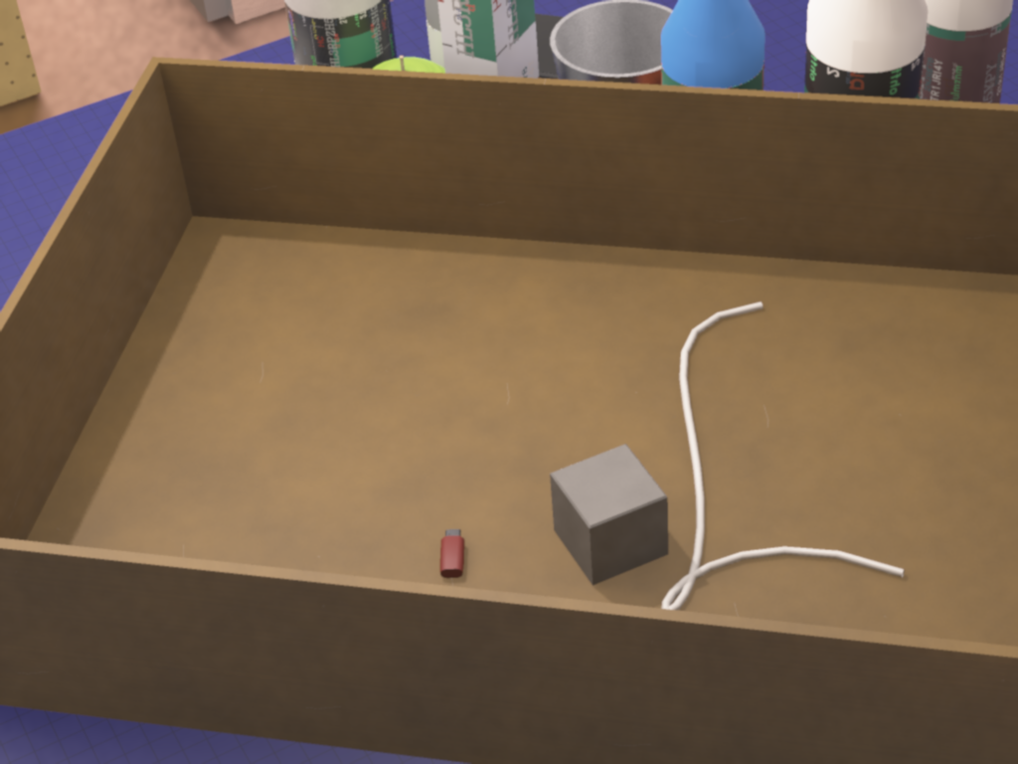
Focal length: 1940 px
Operator: i need the depth for the surface at 372,212
Report lengths in cm.
Robot: 122.1 cm
Operator: Which is closest to the camera between the surface at 189,284 and the plug at pixel 452,554?
Robot: the plug at pixel 452,554
Operator: Is the block at pixel 609,513 out past 200 cm from the camera?
Robot: no
